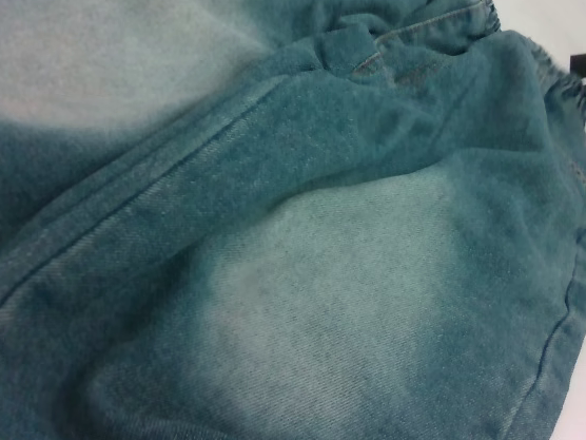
Quick sanity check: the spot at (399, 38) more than 0.7 m out from the camera?
[1] Yes
[2] No
-> 2
Depth of the spot at (21, 284) from the viewer?
[1] 0.05 m
[2] 0.31 m
[3] 0.09 m
[4] 0.16 m
-> 4
Measure how far the spot at (32, 412) and the spot at (340, 159) are from each other.
[1] 0.40 m
[2] 0.25 m
[3] 0.15 m
-> 3
What's the as-the-crow-flies distance from the spot at (500, 53) to the spot at (161, 50)?
[1] 0.23 m
[2] 0.42 m
-> 1
What's the camera's distance to the spot at (32, 412)?
[1] 0.17 m
[2] 0.35 m
-> 1
Is the spot at (161, 50) nearer to the point the photo was taken from than the spot at (551, 288)?
[1] Yes
[2] No
-> 1
